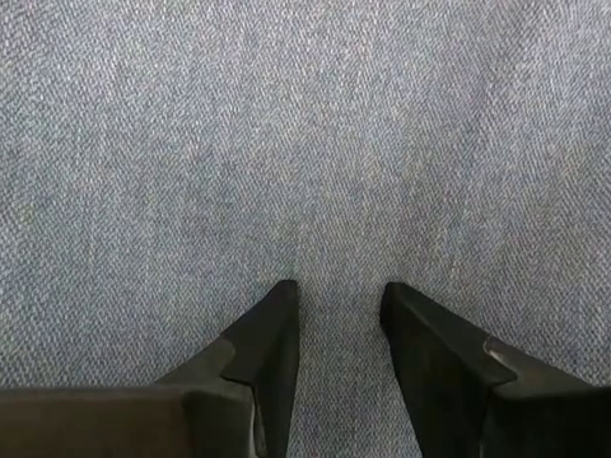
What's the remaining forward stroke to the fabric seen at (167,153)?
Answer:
9mm.
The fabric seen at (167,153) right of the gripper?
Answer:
No.
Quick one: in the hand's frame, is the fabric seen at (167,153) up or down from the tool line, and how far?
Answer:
Up 39mm.
